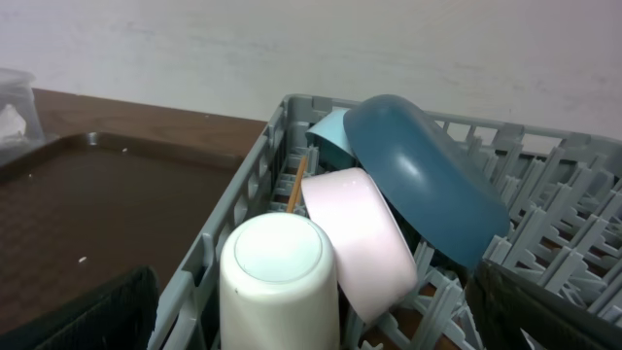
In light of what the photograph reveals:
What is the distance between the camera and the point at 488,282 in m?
0.081

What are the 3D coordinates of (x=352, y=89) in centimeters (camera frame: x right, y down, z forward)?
(8.1, -15.2, 57.6)

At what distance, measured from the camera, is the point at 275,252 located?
159 mm

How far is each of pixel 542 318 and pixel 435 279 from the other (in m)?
0.252

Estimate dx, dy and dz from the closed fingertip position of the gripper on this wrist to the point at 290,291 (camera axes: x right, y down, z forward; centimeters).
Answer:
(-0.8, 1.9, 4.9)

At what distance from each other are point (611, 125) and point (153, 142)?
77.6 cm

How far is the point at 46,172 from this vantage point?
40.4cm

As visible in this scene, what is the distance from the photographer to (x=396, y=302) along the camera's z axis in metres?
0.209

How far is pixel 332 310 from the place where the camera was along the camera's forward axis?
16.9 centimetres

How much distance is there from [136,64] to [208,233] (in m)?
0.544

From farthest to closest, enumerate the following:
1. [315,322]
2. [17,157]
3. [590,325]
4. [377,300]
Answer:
[17,157], [377,300], [315,322], [590,325]

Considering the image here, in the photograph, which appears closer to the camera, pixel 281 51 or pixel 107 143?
pixel 107 143

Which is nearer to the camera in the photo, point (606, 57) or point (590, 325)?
point (590, 325)

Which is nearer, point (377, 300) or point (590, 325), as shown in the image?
point (590, 325)

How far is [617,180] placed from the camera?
0.435m

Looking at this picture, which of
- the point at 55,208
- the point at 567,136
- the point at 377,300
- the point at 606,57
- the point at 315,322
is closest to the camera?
the point at 315,322

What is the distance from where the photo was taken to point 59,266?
0.284m

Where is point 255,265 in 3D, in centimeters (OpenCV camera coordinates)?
(-2.5, 4.4, 15.1)

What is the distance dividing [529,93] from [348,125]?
0.435 metres

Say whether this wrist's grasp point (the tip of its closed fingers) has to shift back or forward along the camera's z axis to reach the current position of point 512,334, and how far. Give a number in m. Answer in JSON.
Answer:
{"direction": "back", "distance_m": 0.023}

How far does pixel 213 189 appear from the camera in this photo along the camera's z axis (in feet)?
1.353

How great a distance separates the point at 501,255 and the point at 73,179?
1.569 feet

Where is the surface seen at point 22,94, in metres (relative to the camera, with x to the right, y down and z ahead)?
(-0.377, -0.104, 0.413)

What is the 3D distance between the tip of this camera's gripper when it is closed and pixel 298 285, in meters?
0.054

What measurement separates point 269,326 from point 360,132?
179mm

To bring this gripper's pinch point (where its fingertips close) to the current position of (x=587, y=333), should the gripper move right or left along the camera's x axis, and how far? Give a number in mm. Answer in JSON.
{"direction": "right", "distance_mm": 51}

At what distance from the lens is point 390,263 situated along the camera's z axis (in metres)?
0.199
